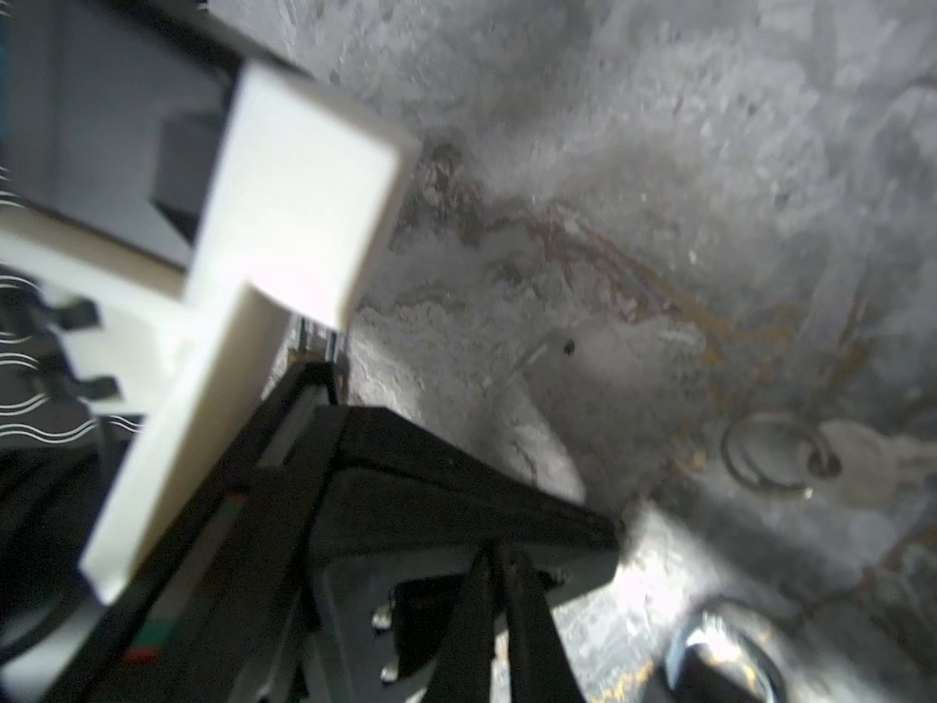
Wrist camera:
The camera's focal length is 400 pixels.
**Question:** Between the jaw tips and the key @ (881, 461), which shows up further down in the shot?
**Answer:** The jaw tips.

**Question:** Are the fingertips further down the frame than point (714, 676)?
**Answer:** No.

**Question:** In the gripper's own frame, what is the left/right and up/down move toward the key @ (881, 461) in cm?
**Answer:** Right 7.9 centimeters, up 3.1 centimeters.

